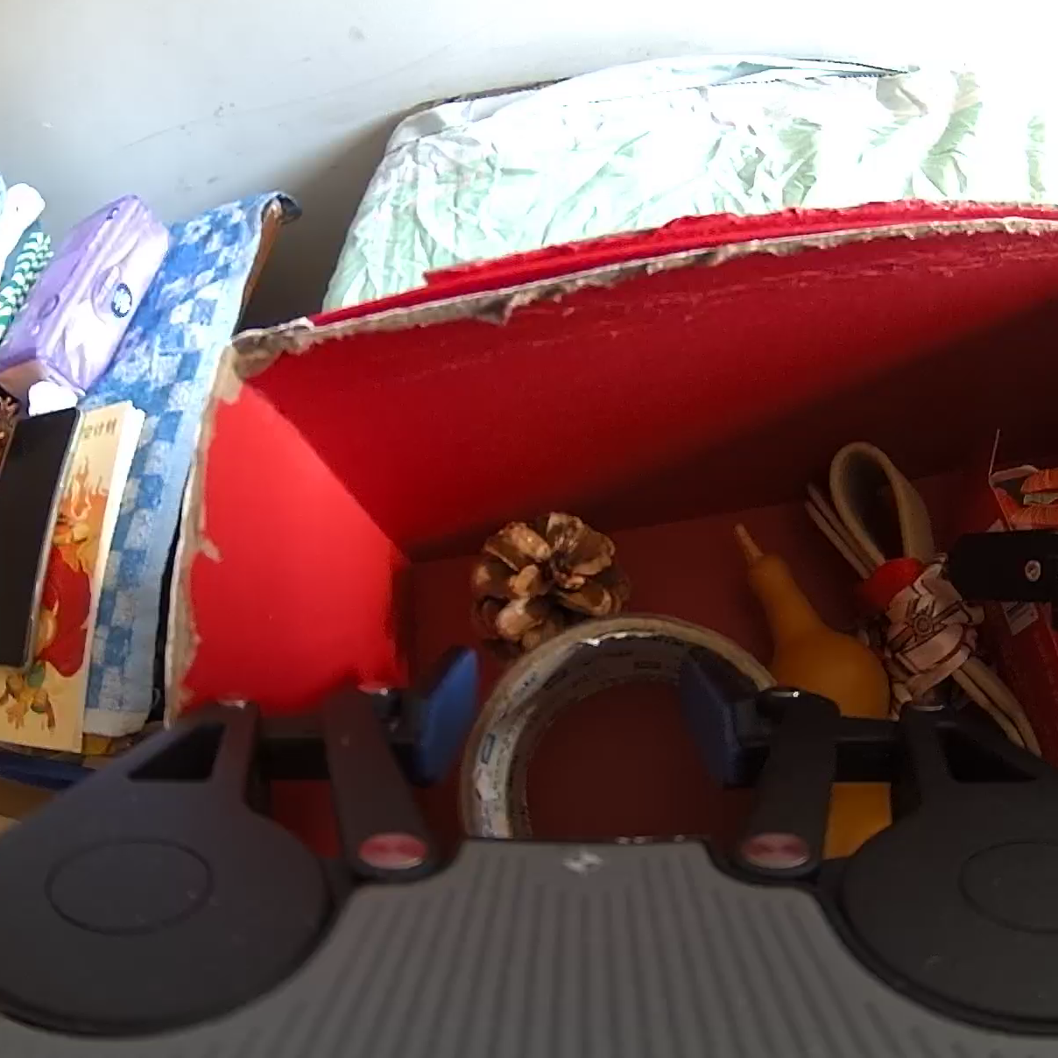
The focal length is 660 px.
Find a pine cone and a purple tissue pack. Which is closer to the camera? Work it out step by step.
Pine cone: at (541, 577), depth ≈ 19.5 cm
Purple tissue pack: at (65, 336), depth ≈ 32.1 cm
Compare the depths: 19.5 < 32.1
Answer: pine cone
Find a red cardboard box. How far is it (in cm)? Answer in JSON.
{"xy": [667, 384], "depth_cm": 16.8}
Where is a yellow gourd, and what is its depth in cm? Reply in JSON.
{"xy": [819, 660], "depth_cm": 17.5}
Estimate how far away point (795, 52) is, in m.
0.406
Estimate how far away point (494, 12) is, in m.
0.384
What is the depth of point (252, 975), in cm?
3.9
